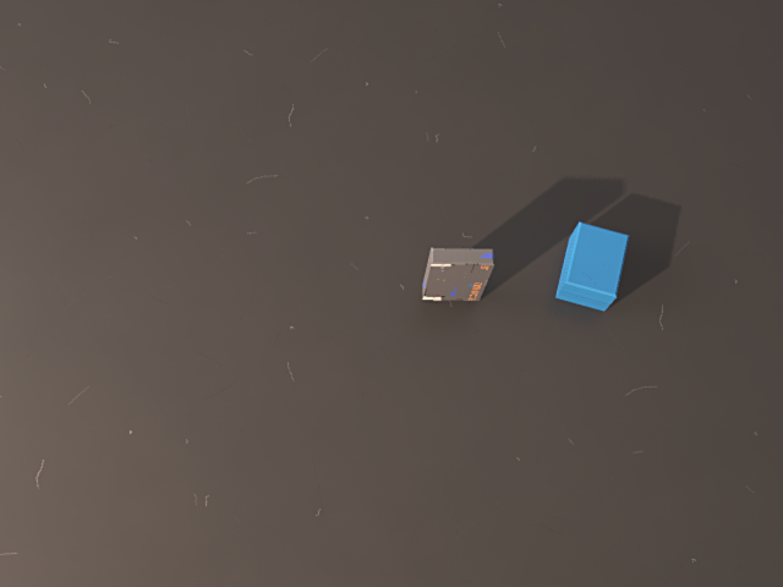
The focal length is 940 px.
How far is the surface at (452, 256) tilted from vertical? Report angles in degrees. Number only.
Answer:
88
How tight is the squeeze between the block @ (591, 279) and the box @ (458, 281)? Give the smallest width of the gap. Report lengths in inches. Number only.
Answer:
1.6
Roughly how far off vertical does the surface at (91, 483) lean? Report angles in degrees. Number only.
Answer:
90
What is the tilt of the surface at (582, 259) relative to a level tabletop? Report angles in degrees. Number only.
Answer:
0
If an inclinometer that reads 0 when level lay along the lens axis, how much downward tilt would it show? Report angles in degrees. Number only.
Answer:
72
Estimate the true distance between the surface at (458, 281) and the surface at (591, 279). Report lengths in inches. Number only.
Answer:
2.7
